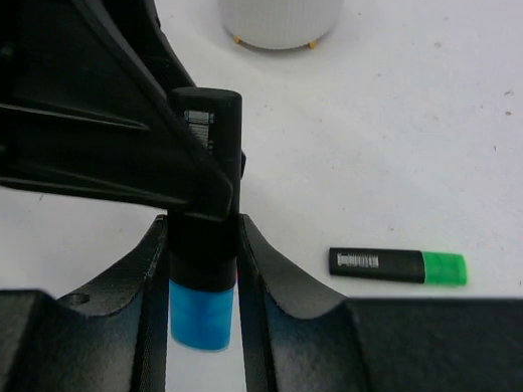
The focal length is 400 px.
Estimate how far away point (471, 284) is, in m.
0.318
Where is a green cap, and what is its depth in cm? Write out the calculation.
Location: (446, 268)
Edge pixels: (424, 269), (466, 269)
Span in the image = 466 - 424 = 42 px
Actual span ≈ 3.2 cm
Depth = focal length · actual span / span in the image = 400 · 3.2 / 42 = 30.5 cm
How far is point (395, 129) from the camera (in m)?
0.398
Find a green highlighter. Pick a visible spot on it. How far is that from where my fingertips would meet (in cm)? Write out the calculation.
Where the fingertips would meet: at (205, 217), depth ≈ 14.9 cm
Green highlighter: at (389, 264), depth ≈ 31.8 cm
Ahead = object depth - fingertip depth = 31.8 - 14.9 = 16.9 cm
Right of the fingertips ≈ 14.8 cm
Down from the fingertips ≈ 5.9 cm
Straight-line distance = √(ahead² + right² + down²) = √(16.9² + 14.8² + 5.9²) = 23.2 cm
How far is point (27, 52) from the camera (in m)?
0.117
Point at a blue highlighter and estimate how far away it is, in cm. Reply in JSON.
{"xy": [202, 244], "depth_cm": 13.7}
